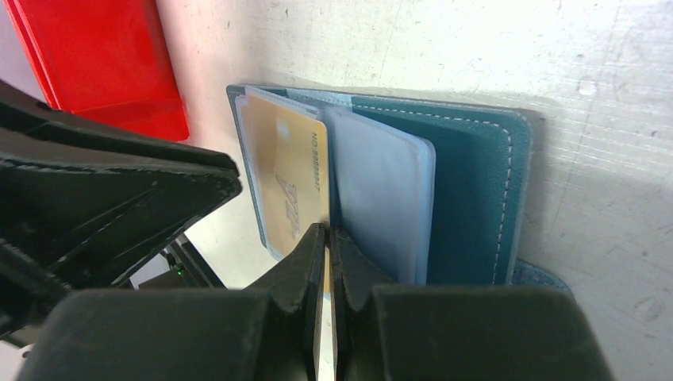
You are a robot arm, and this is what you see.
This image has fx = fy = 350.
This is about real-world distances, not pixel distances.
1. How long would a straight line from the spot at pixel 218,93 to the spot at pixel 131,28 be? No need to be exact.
90 mm
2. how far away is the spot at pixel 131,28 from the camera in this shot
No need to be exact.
238 mm
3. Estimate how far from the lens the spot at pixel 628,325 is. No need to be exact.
78 mm
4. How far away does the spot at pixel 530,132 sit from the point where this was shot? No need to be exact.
77 mm
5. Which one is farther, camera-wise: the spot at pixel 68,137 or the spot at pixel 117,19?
the spot at pixel 117,19
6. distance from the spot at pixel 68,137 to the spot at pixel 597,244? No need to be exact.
180 mm
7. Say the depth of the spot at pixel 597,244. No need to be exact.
78 mm
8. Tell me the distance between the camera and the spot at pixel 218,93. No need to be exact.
214 mm
